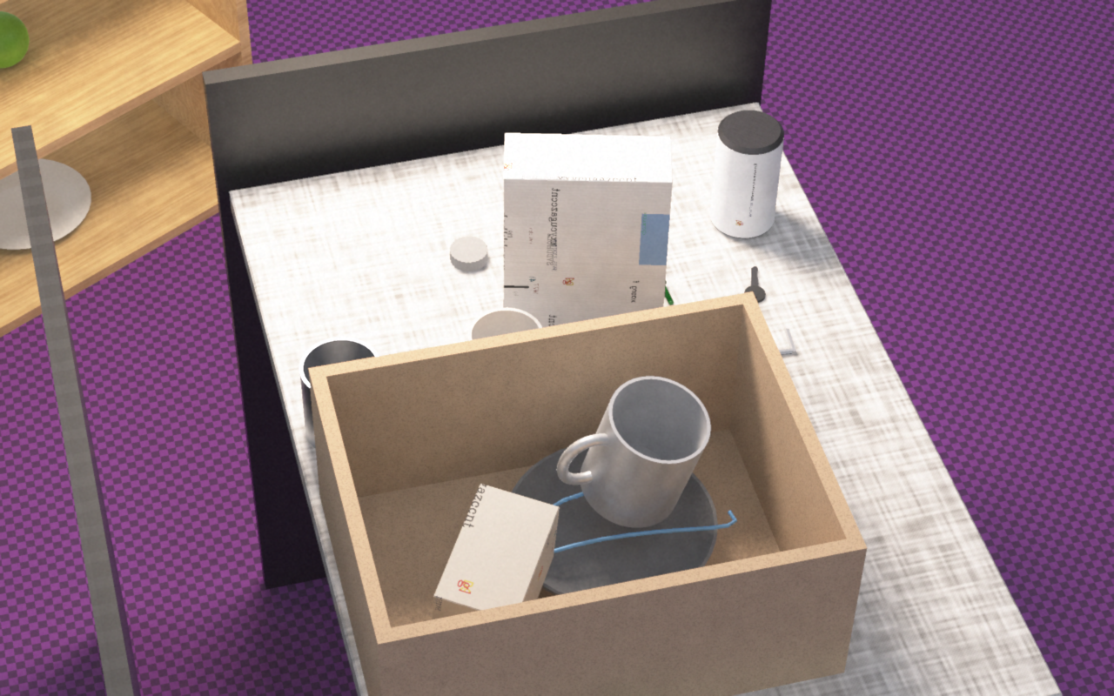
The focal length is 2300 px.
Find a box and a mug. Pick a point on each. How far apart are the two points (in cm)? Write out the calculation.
Box: pixel (498, 554), depth ~ 189.3 cm
Mug: pixel (654, 433), depth ~ 203.7 cm
Difference across the image ~ 16.4 cm
Depth difference = 203.7 - 189.3 = 14.4 cm
Distance = sqrt(difference across the image**2 + depth difference**2) = sqrt(16.4**2 + 14.4**2) = 21.8 cm
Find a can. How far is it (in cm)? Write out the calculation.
Position in the image: (746, 173)
Edges: (741, 238), (752, 110)
Size in the image = sqrt((752 - 741)**2 + (238 - 110)**2) = 128 px
True size ~ 13.2 cm
Depth = focal length * true size / size in the image = 2300 * 13.2 / 128 = 237.2 cm
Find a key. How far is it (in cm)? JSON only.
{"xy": [754, 286], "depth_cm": 228.8}
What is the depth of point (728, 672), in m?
1.925
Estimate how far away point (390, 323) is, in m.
2.249
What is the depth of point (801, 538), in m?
1.984
